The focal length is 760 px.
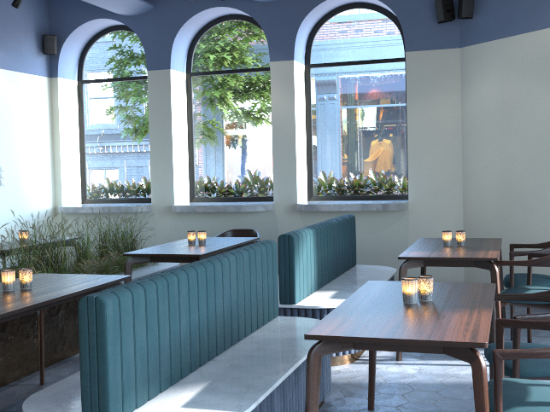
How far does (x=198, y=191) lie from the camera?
32.3 feet

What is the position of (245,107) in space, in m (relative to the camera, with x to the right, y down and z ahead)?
(-0.38, -1.26, 9.59)

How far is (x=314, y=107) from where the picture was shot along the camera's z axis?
30.6 feet

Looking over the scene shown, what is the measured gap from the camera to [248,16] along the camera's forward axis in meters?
9.49

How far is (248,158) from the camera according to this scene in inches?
379

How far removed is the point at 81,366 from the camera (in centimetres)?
289

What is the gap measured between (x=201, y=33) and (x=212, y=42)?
0.19m

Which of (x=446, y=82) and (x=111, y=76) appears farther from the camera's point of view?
(x=111, y=76)

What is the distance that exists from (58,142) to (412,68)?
464 centimetres

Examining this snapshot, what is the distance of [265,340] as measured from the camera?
4.26 metres

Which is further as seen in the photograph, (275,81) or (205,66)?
(205,66)

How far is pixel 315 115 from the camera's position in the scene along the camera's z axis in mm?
9326

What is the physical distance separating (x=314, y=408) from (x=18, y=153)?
7.13 metres

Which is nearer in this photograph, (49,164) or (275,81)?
(275,81)

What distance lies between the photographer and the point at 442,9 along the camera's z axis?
8164 millimetres

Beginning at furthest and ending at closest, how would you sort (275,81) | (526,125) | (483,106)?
1. (275,81)
2. (483,106)
3. (526,125)

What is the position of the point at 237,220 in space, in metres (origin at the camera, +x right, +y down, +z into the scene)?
(-0.45, 0.18, 9.18)

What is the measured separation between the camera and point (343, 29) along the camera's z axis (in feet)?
30.1

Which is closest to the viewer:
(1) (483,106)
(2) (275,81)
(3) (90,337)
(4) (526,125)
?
(3) (90,337)

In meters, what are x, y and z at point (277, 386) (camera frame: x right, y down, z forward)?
(0.01, 0.84, 3.54)

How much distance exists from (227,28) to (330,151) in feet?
6.77

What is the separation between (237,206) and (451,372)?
4.16 metres

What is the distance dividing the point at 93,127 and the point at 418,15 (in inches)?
181
